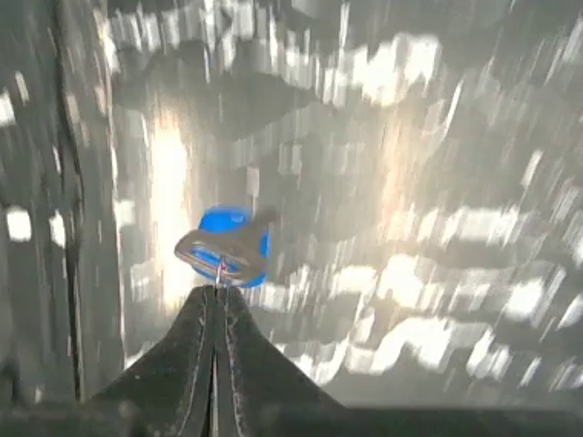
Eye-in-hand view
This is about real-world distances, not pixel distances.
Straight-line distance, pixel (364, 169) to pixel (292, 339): 118 mm.
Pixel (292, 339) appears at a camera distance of 391 mm.
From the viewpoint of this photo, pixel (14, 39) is 377 mm away.
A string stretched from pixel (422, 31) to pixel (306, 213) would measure 130 mm.
